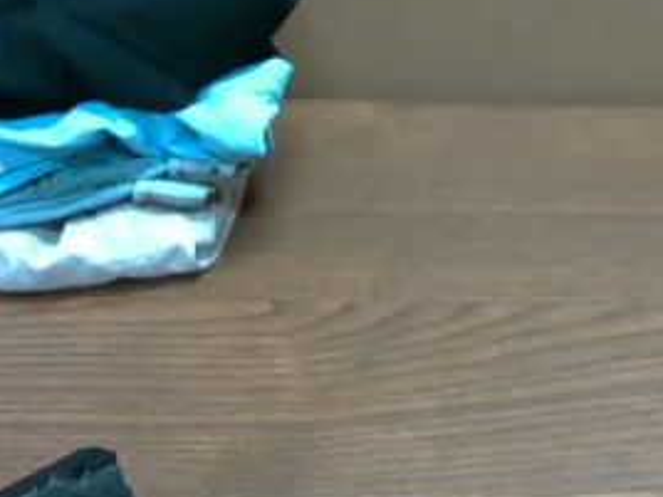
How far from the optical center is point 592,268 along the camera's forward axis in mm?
414

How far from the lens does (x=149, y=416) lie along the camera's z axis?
1.169ft

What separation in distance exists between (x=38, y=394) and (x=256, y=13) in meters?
0.20

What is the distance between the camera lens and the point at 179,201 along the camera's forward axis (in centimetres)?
42.1

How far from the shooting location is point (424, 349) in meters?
0.37

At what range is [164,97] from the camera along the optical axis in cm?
41.1

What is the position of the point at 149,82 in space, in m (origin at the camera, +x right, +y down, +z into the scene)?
(-0.084, -0.080, 0.410)

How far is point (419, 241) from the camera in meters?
0.45

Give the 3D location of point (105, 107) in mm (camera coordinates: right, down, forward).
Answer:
(-103, -67, 411)

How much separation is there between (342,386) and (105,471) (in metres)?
0.26

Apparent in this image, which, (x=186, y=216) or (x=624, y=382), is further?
(x=186, y=216)

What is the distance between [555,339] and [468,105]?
28.0cm

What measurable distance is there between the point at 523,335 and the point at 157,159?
0.20 metres

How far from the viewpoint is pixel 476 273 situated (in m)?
0.42

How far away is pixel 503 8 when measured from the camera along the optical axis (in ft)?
1.88

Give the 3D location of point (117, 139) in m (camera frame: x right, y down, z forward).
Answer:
(-0.098, -0.052, 0.411)

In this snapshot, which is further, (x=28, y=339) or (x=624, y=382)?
(x=28, y=339)

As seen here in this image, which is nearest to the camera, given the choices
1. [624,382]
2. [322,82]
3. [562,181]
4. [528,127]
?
[624,382]

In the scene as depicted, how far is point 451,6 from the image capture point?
57.9cm

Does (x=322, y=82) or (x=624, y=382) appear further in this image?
(x=322, y=82)

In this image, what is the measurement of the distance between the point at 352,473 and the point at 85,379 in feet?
0.43

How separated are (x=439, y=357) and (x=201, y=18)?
7.94 inches

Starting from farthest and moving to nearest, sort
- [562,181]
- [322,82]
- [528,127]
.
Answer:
[322,82] → [528,127] → [562,181]
